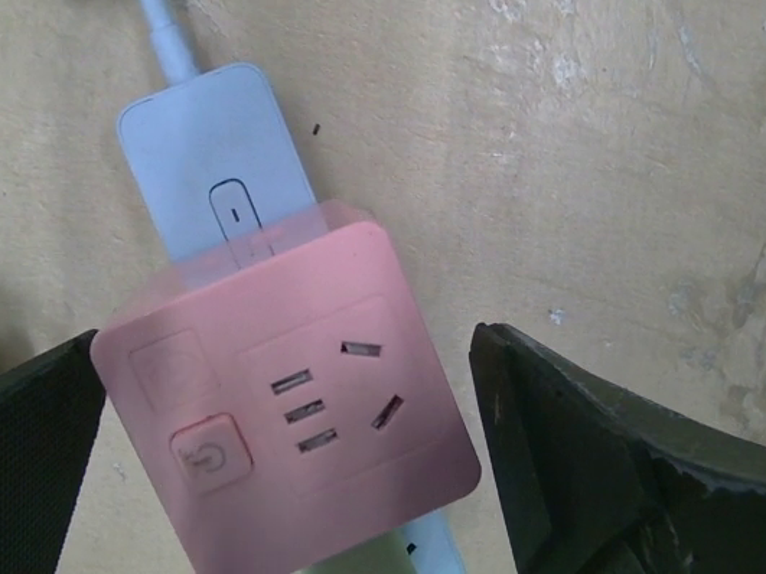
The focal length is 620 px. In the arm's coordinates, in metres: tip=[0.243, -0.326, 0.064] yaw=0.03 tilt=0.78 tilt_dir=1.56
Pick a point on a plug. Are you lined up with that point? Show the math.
Plug: at (270, 365)
Spot straight below the gripper: (299, 334)
Error right in the image ~ -0.005 m
Error up in the image ~ 0.002 m
Image right, in the arm's axes = (cos(yaw), sin(yaw)) = (cos(0.03), sin(0.03)) = (1.000, 0.030)
Image up, in the arm's axes = (-sin(yaw), cos(yaw)) = (-0.030, 1.000)
Move = error right * image right + error up * image up = -0.005 * (1.000, 0.030) + 0.002 * (-0.030, 1.000) = (-0.005, 0.002) m
New position = tip + move = (0.243, -0.326) + (-0.005, 0.002) = (0.238, -0.324) m
Length of the move = sqrt((-0.005)**2 + 0.002**2) = 0.005 m
Lined up (within 0.02 m)? 0.005 < 0.02, so yes
